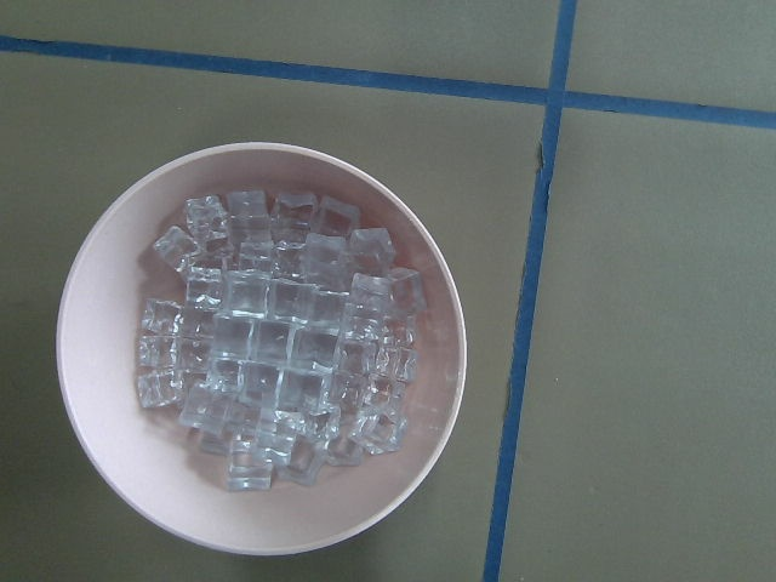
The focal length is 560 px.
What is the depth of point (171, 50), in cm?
36.7
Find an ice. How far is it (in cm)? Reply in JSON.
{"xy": [335, 218], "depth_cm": 32.2}
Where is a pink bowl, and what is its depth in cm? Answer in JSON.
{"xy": [147, 455], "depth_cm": 31.3}
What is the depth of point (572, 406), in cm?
36.3
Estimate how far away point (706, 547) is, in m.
0.36
